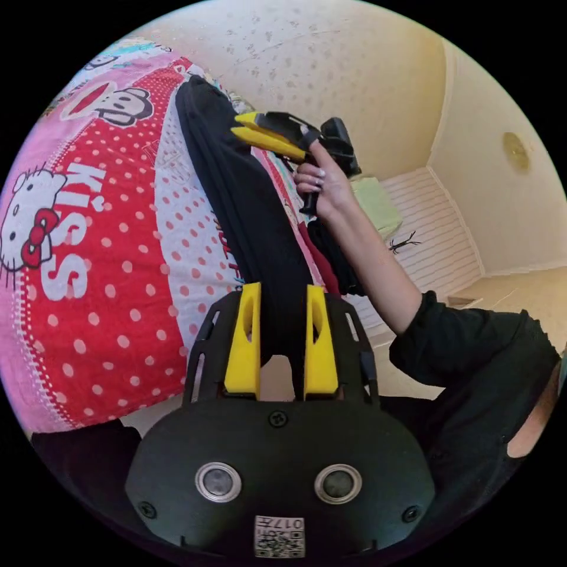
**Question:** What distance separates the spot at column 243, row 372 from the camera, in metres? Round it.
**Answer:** 0.07

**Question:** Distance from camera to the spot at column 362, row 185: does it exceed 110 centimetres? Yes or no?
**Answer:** Yes

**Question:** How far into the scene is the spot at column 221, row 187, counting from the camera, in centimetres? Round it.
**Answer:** 20

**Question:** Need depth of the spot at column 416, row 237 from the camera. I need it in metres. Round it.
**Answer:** 2.08

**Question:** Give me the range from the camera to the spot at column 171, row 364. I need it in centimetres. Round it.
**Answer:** 10

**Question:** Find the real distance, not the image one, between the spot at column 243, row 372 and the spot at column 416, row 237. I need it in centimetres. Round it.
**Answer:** 301

